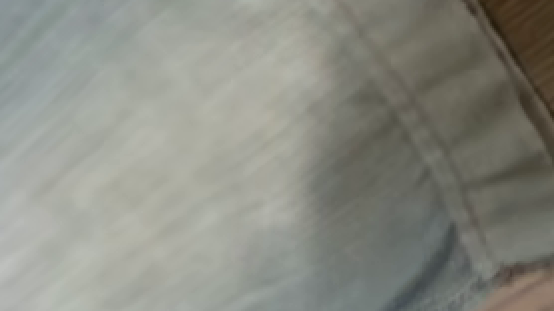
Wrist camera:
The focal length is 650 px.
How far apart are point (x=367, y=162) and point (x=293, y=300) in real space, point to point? 6.0 cm.
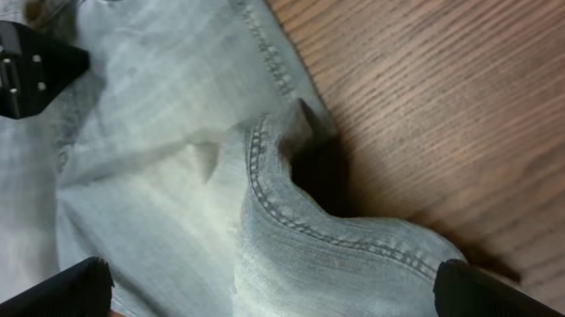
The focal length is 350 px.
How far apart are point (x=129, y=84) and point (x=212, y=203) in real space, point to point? 12.9 cm.
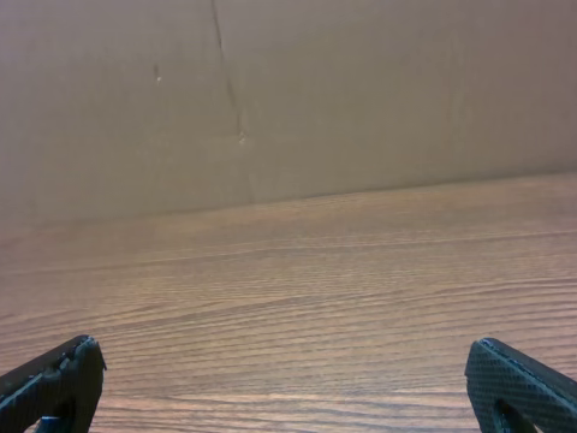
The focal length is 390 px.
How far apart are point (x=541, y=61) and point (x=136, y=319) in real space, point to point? 59.8 cm.
